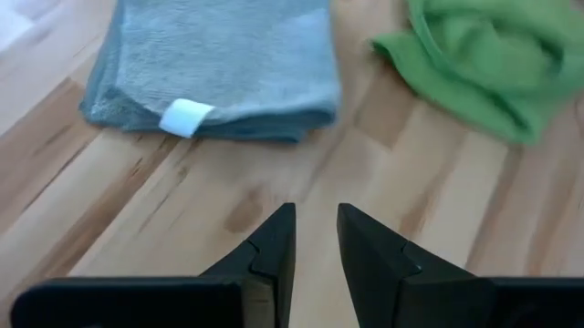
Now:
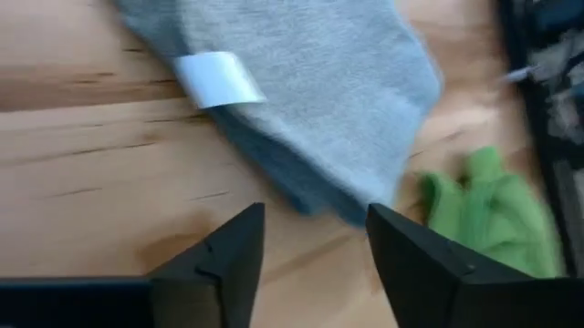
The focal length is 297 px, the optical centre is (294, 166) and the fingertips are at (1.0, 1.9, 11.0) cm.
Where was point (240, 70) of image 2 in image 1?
[192, 100]
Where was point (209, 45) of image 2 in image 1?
[165, 104]
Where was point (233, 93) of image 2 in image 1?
[197, 116]
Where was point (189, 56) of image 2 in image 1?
[163, 118]
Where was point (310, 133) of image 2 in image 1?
[260, 94]
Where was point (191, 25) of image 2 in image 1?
[150, 102]
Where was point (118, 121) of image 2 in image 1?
[163, 177]
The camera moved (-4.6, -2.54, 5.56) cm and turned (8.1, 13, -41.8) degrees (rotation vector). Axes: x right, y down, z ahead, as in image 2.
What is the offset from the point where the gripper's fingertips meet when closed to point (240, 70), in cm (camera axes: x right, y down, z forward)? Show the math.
Same point in image 1: (192, 100)
Lens distortion: small
Corrected for the turn = (192, 100) rotated by (-8.1, -13, 41.8) degrees = (183, 59)
Shift in x = 183 - 240 = -57 px
Pixels from centre = 183 - 294 = -111 px
Depth = (focal length · move right - pixels from centre · move ahead) / shift = (297 · (-4.6) - (-111) · 5.56) / (-57) = (-1366.2 - (-617.16)) / (-57) = -749.04 / (-57) = 13.1 cm
Right of the camera = (x - centre x) · depth / focal length = (240 - 294) · 13.1 / 297 = -2.4 cm
Down from the camera = (y - centre y) · depth / focal length = (70 - 166) · 13.1 / 297 = -4.2 cm
Offset = (right, down, depth) - fingertips = (-2.4, -4.2, 13.1) - (1.0, 1.9, 11.0) = (-3.4, -6.1, 2.1) cm
If I closed now, would that point be between the fingertips? no
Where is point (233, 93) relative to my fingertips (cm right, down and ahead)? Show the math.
Same point in image 1: (197, 116)
Lens distortion: small
Corrected for the turn = (197, 116) rotated by (-8.1, -13, 41.8) degrees = (175, 74)
Shift in x = 175 - 233 = -58 px
Pixels from centre = 175 - 294 = -119 px
Depth = (focal length · move right - pixels from centre · move ahead) / shift = (297 · (-4.6) - (-119) · 5.56) / (-58) = (-1366.2 - (-661.64)) / (-58) = -704.56 / (-58) = 12.1 cm
Right of the camera = (x - centre x) · depth / focal length = (233 - 294) · 12.1 / 297 = -2.5 cm
Down from the camera = (y - centre y) · depth / focal length = (93 - 166) · 12.1 / 297 = -3.0 cm
Offset = (right, down, depth) - fingertips = (-2.5, -3.0, 12.1) - (1.0, 1.9, 11.0) = (-3.5, -4.9, 1.1) cm
If I closed now, would that point be between the fingertips? no
